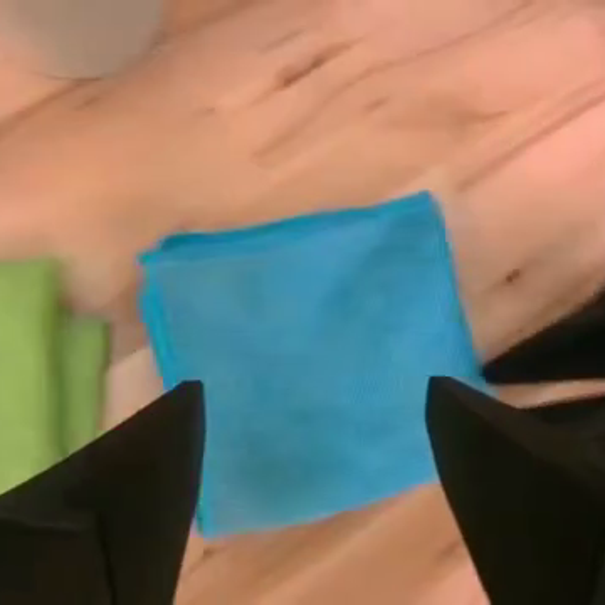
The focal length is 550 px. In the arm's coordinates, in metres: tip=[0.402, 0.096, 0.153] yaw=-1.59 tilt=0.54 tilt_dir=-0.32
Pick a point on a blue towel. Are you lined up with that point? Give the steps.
Blue towel: pixel (303, 308)
Going straight down, the gripper lands at: (231, 402)
Offset right in the image ≈ 0.033 m
Offset up in the image ≈ 0.044 m
Image right, in the arm's axes = (cos(yaw), sin(yaw)) = (cos(-1.59), sin(-1.59)) = (-0.019, -1.000)
Image up, in the arm's axes = (-sin(yaw), cos(yaw)) = (1.000, -0.019)
Move = offset right · image right + offset up · image up = 0.033 · (-0.019, -1.000) + 0.044 · (1.000, -0.019) = (0.043, -0.034) m
Goal = tip + move = (0.402, 0.096) + (0.043, -0.034) = (0.445, 0.062) m
Length of the move = √(0.043² + (-0.034)²) = 0.055 m
Lined up (within 0.02 m)? 0.055 ≥ 0.02, so no
